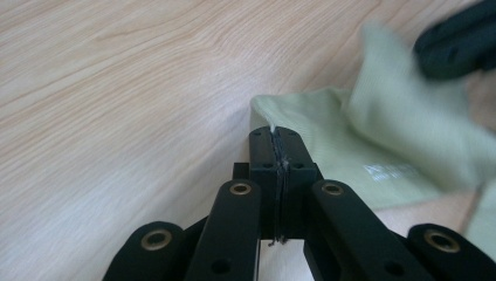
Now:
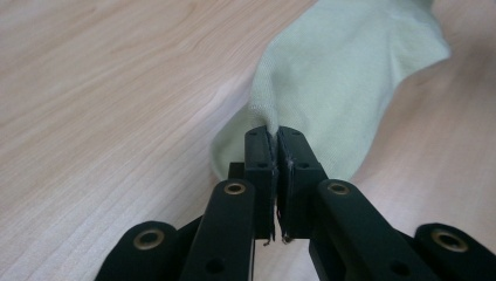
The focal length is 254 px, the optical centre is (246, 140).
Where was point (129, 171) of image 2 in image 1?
[108, 236]
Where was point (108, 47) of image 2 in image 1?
[93, 32]
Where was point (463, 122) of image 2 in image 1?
out of view
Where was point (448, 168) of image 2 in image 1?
out of view
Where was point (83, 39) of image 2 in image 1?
[58, 18]
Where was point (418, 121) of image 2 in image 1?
out of view
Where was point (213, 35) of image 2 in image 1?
[243, 26]
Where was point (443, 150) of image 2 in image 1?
out of view
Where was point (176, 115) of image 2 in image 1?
[185, 145]
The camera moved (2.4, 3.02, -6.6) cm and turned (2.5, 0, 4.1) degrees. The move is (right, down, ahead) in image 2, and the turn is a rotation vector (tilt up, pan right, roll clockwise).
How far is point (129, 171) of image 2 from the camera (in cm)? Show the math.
In image 1: (108, 236)
Lens distortion: small
Without the rotation = (108, 236) rotated by (-2.5, 0, -4.1) degrees = (113, 259)
Shift in y = 259 - 171 = 88 px
Pixels from centre = 259 - 140 = 119 px
Depth = (focal length × move down - pixels from centre × move ahead) / shift = (254 × 3.02 - 119 × (-6.6)) / 88 = (767.08 - (-785.4)) / 88 = 1552.48 / 88 = 17.6 cm
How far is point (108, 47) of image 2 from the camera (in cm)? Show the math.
In image 1: (93, 32)
Lens distortion: small
Without the rotation = (93, 32) rotated by (-2.5, 0, -4.1) degrees = (89, 56)
Shift in x = 89 - 108 = -19 px
Pixels from centre = 89 - 246 = -157 px
Depth = (focal length × move right - pixels from centre × move ahead) / shift = (254 × 2.4 - (-157) × (-6.6)) / (-19) = (609.6 - 1036.2) / (-19) = -426.6 / (-19) = 22.5 cm
